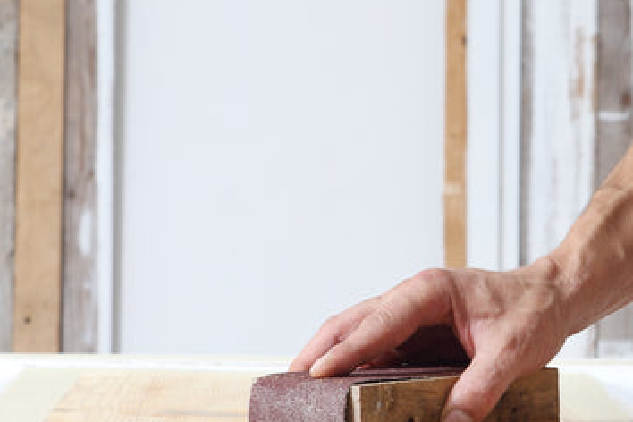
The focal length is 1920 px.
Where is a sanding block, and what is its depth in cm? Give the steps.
Location: (387, 410)
Opposite edges: (251, 413), (558, 403)
Span in pixels = √((558 − 251)² + (413 − 403)²) = 307 px
Actual span ≈ 14.6 cm
Distance from the camera = focal length × actual span / span in pixels = 1920 × 14.6 / 307 = 91.3 cm
